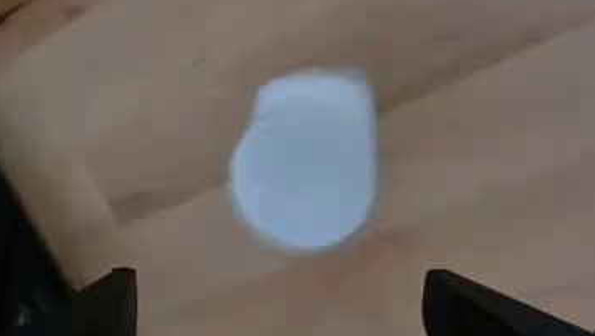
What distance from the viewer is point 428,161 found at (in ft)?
0.762

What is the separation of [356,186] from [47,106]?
6.51 inches

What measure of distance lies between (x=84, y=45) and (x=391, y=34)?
0.131m

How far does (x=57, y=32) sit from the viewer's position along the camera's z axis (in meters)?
0.234

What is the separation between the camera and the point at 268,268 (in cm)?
25.2

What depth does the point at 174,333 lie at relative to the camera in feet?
0.877

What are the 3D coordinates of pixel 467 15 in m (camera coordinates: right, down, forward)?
(0.063, -0.057, 0.217)

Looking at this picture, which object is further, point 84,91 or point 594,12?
point 84,91

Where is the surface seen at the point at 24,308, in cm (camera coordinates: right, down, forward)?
(-13.2, 6.8, 24.4)

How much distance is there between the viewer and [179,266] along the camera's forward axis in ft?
0.843

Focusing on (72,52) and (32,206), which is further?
(32,206)

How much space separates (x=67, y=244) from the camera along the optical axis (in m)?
0.260

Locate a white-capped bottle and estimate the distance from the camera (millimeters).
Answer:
[306, 162], 151 millimeters

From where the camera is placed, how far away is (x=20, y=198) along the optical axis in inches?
10.09

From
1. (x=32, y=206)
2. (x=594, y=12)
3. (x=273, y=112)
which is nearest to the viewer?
(x=273, y=112)

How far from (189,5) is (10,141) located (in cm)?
11.1

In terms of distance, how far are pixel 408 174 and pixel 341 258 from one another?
48 millimetres

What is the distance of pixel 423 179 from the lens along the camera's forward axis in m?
0.234
